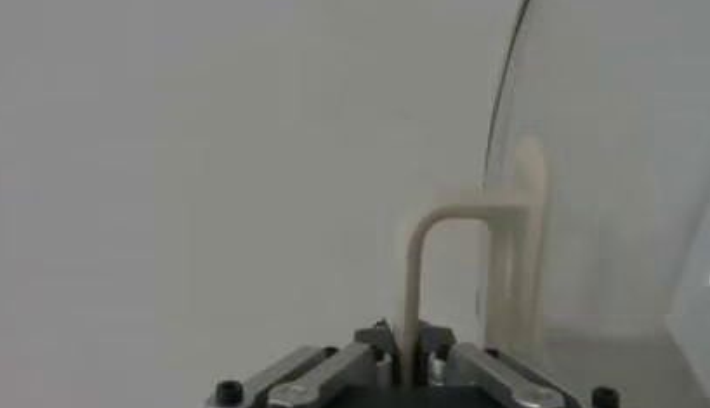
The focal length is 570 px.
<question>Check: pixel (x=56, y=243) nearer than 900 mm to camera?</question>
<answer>Yes.</answer>
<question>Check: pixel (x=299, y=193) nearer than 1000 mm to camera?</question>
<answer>Yes.</answer>
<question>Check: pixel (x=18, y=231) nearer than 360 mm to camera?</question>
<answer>No.</answer>
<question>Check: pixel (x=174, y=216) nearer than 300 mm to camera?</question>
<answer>No.</answer>
